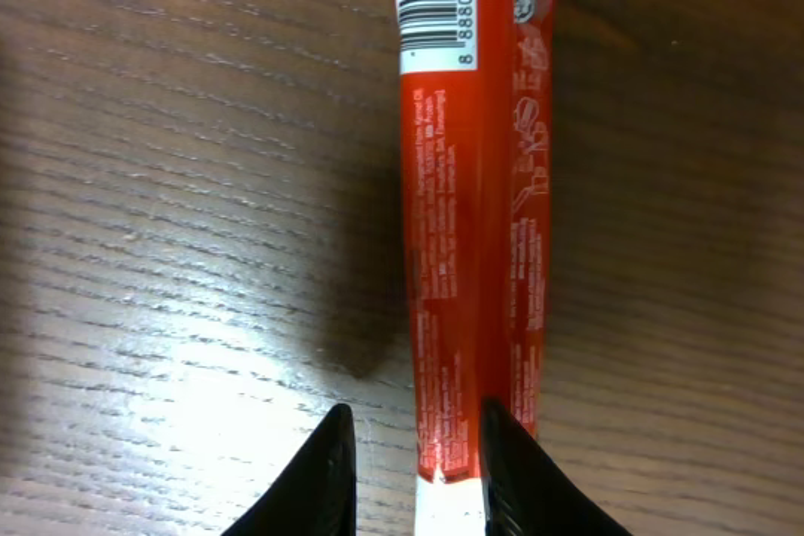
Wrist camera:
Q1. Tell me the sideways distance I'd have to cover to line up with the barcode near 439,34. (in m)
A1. 0.006 meters to the right.

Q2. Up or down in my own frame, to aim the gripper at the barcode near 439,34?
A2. Up.

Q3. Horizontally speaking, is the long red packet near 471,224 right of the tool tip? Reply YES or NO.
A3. YES.

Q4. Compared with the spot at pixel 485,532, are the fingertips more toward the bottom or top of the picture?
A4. Top.

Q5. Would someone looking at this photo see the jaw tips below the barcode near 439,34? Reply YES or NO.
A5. YES.

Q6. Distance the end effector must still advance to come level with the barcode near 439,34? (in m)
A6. 0.019 meters.

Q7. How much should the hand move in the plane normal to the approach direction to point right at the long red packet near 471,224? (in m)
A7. 0.012 meters to the right / 0.042 meters up.

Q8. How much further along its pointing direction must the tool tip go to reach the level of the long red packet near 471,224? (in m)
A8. 0.010 meters.

